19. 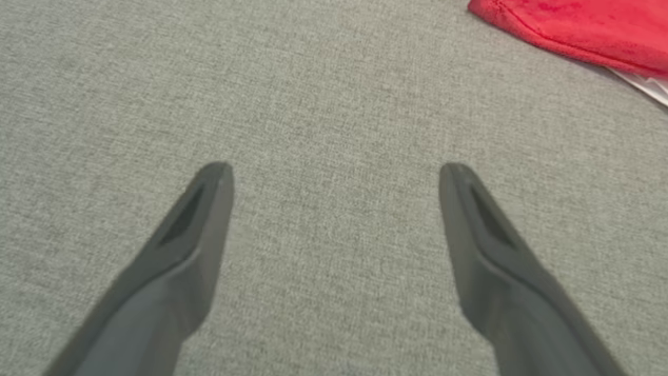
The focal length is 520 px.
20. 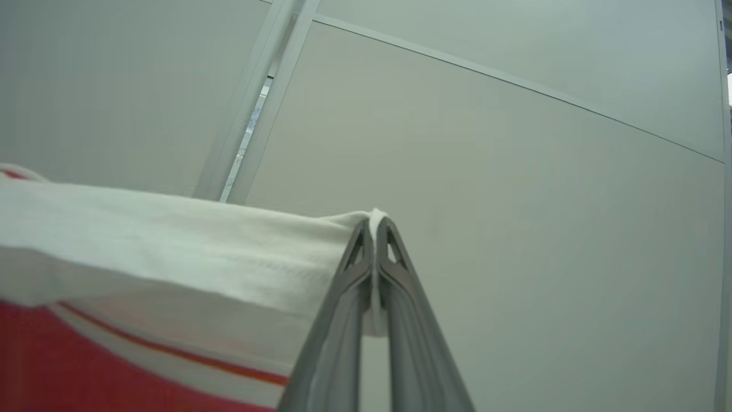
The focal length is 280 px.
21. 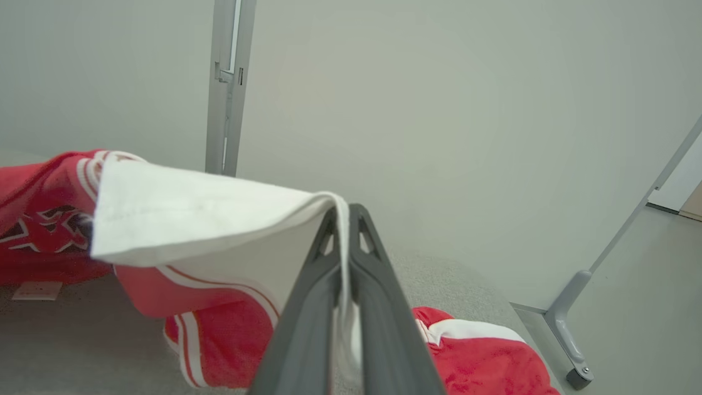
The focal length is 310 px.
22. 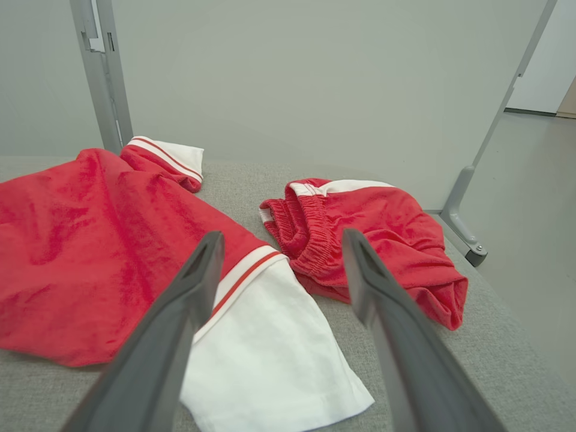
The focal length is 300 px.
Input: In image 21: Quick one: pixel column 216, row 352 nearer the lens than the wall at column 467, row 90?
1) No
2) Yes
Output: 2
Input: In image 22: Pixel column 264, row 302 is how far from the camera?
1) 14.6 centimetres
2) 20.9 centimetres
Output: 2
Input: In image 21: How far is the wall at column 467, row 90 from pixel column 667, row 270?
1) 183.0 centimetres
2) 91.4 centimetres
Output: 1
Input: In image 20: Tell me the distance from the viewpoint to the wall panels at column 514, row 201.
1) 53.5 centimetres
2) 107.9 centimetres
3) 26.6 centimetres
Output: 1
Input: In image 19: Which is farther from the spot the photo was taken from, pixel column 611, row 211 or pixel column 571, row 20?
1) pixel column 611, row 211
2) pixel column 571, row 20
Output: 2
